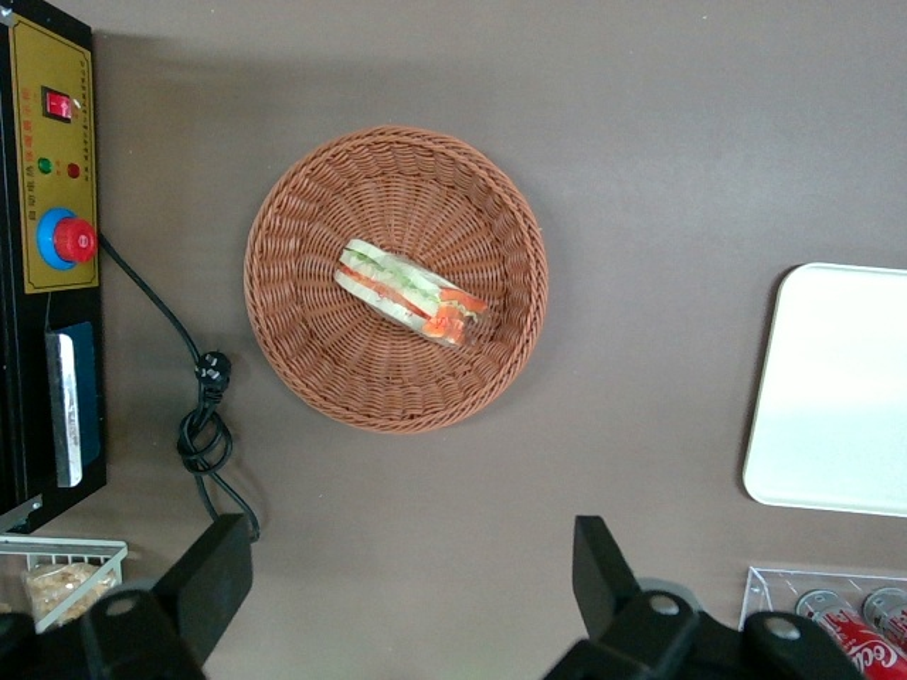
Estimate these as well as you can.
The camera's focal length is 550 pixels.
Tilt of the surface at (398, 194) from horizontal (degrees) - 4°
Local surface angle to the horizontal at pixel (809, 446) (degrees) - 1°
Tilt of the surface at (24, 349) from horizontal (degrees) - 86°
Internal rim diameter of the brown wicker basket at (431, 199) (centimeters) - 27.3 centimeters
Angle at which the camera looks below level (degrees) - 80°
